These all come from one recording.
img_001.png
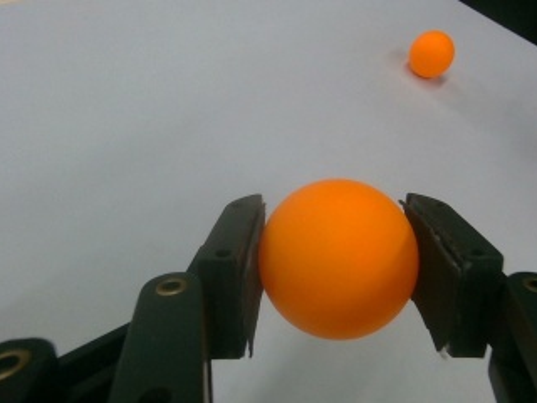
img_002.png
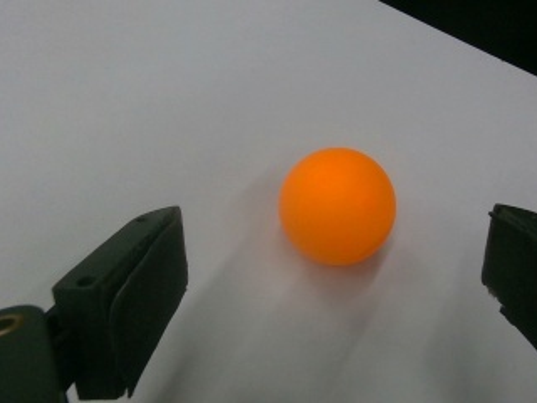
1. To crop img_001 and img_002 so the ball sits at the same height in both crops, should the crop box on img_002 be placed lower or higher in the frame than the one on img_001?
lower
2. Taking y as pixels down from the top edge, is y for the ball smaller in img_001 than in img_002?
yes
